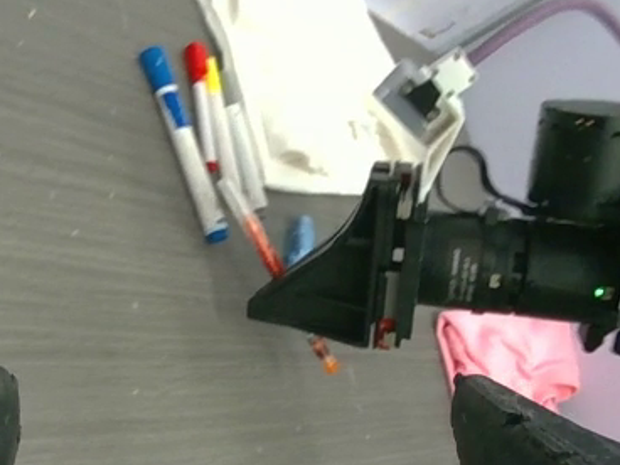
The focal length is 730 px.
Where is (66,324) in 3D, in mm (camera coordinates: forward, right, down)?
(376, -130, 49)

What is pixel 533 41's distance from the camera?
0.97m

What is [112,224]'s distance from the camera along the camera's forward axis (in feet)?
1.41

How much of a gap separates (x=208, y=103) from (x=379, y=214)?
196mm

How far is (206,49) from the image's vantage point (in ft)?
1.90

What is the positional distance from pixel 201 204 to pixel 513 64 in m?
0.63

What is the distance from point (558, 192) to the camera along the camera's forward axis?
40.4 cm

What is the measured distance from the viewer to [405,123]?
0.40m

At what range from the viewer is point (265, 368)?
19.13 inches

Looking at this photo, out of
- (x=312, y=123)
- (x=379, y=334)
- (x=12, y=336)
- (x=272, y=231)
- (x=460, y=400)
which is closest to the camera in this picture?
(x=460, y=400)

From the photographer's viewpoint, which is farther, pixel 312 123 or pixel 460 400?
pixel 312 123

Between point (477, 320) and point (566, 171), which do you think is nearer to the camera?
point (566, 171)

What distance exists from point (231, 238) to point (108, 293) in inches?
4.88

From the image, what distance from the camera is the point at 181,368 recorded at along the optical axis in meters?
0.43

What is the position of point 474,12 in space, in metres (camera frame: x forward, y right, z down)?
(0.976, 0.206, -0.277)

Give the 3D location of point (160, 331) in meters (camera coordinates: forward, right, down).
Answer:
(0.427, -0.090, 0.059)

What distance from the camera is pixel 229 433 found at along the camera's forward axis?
438 millimetres

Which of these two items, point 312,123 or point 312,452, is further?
point 312,123

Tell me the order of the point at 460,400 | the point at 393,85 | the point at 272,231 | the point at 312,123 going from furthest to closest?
the point at 312,123
the point at 272,231
the point at 393,85
the point at 460,400

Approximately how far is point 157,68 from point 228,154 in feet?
0.25

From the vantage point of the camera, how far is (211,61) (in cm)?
55.8

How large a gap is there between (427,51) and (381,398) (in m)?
0.53

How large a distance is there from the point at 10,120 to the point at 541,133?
291 millimetres
